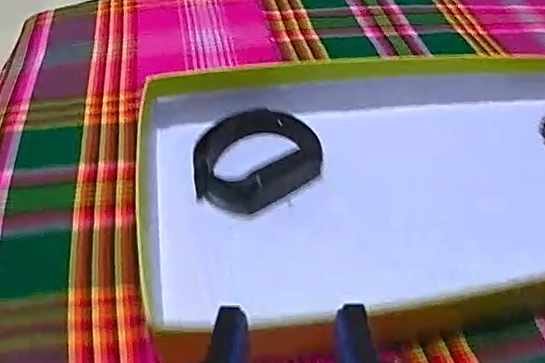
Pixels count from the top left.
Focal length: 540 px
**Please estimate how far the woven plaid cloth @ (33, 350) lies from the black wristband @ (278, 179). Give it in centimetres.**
13.2 cm.

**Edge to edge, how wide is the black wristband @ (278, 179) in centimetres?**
6.5 cm.

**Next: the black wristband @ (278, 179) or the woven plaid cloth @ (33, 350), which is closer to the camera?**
The woven plaid cloth.

